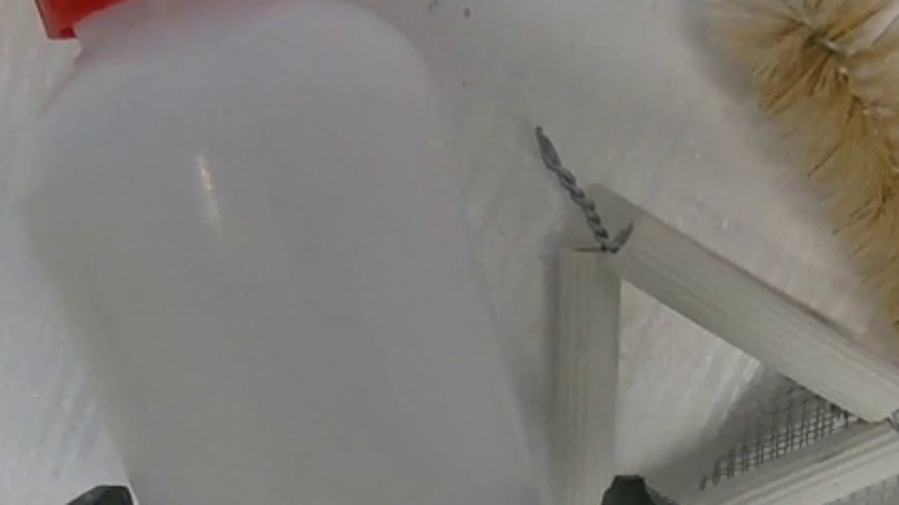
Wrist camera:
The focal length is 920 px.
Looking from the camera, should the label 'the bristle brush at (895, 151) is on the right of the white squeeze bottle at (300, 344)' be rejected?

no

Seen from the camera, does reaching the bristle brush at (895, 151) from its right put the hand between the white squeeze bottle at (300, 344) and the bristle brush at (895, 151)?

no

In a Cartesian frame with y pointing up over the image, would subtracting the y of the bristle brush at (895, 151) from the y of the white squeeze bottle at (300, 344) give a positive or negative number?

negative

